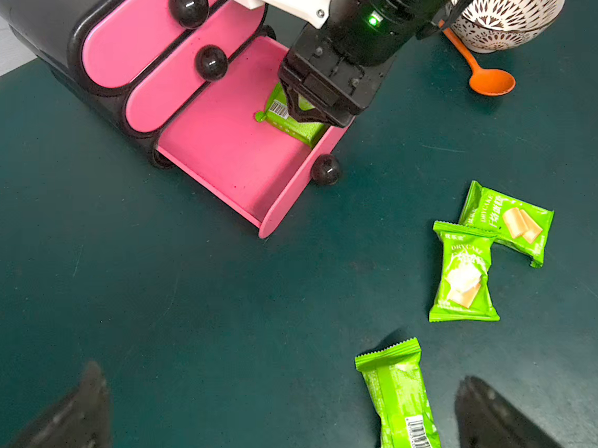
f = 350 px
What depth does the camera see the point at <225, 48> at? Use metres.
About 0.329 metres from the camera.
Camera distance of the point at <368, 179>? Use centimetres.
Its depth is about 36.2 centimetres.
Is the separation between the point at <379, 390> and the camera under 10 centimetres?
no
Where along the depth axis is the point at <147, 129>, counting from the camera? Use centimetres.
Approximately 31.3 centimetres.
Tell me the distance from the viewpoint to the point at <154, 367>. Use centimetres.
It's 32.2 centimetres away.
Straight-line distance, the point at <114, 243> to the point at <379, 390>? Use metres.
About 0.287 metres, straight-line.
